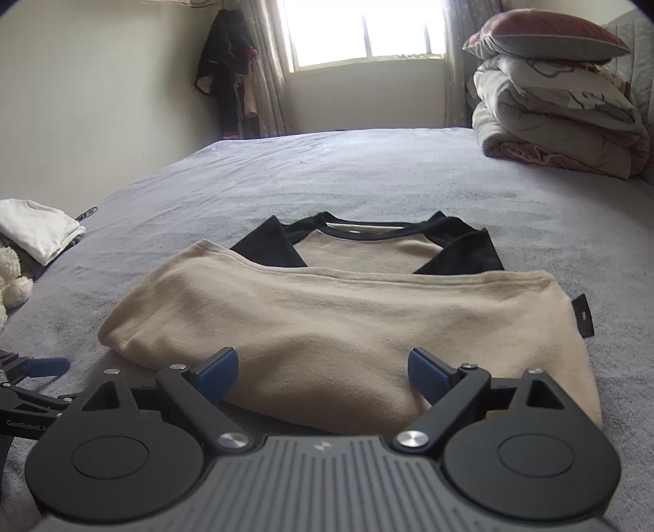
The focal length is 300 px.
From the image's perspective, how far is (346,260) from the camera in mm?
308

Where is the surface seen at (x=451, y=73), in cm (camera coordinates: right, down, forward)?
(95.9, -151.5, 174.3)

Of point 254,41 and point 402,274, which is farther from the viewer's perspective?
point 254,41

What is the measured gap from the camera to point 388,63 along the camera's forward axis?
1961mm

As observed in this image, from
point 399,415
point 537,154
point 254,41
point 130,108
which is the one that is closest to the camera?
point 399,415

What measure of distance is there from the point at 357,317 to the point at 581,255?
0.28 m

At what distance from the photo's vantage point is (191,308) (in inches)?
8.95

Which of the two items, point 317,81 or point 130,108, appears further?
point 317,81

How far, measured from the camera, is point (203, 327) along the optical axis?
20.6cm

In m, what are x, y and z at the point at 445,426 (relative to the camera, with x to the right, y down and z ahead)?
(0.029, 0.035, 0.061)

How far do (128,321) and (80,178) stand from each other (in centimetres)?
182.1

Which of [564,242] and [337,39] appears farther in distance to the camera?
[337,39]

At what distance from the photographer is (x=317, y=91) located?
2256mm

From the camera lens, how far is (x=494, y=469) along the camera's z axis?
43 mm

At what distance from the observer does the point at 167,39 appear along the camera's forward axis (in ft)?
5.26

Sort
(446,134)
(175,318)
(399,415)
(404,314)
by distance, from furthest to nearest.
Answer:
(446,134) > (175,318) > (404,314) > (399,415)

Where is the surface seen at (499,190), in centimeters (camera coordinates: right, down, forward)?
(31.3, -15.4, 45.8)

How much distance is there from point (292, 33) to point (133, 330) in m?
2.90

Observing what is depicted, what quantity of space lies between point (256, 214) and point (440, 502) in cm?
48.9

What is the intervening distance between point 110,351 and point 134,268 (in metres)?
0.18

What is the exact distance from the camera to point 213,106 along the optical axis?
7.513ft

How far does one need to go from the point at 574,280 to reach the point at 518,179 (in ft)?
1.23

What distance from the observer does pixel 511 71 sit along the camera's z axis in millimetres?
515
